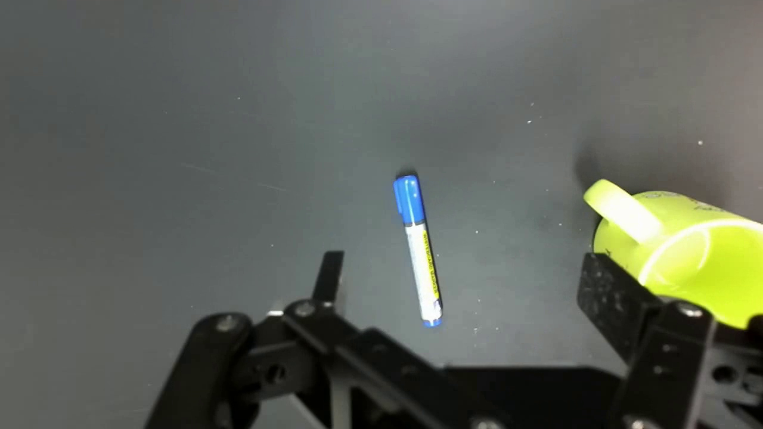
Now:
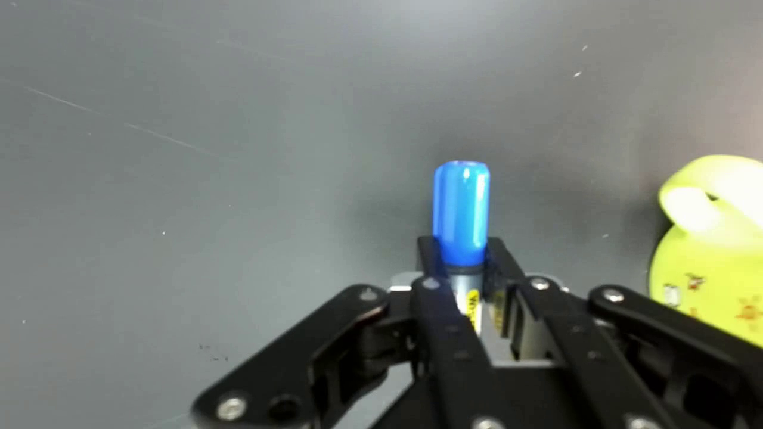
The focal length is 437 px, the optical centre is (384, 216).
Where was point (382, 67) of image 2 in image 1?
[401, 128]
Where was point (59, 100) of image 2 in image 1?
[199, 168]
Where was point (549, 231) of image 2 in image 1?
[522, 224]
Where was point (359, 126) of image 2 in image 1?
[389, 167]
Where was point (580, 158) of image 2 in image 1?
[539, 175]
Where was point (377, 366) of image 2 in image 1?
on the gripper
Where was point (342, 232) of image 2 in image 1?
[386, 235]
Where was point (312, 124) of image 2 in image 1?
[359, 169]
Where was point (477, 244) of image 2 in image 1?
moved
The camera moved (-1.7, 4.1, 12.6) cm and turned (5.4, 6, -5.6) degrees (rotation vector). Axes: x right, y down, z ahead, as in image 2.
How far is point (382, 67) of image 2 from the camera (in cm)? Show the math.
In image 1: (401, 128)
Lens distortion: small
Corrected for the turn = (401, 128) rotated by (-5.4, -6, 5.6) degrees = (362, 170)
Shift in y = 170 − 67 = 103 px
Pixels from centre = 170 − 216 = -46 px
Depth = (focal length × move down − pixels from centre × move ahead) / shift = (437 × 4.1 − (-46) × 12.6) / 103 = (1791.7 − (-579.6)) / 103 = 2371.3 / 103 = 23.0 cm
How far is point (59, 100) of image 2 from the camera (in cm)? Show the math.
In image 1: (199, 168)
Lens distortion: small
Corrected for the turn = (199, 168) rotated by (-5.4, -6, 5.6) degrees = (148, 187)
Shift in x = 148 − 59 = 89 px
Pixels from centre = 148 − 384 = -236 px
Depth = (focal length × move right − pixels from centre × move ahead) / shift = (437 × (-1.7) − (-236) × 12.6) / 89 = (-742.9 − (-2973.6)) / 89 = 2230.7 / 89 = 25.1 cm
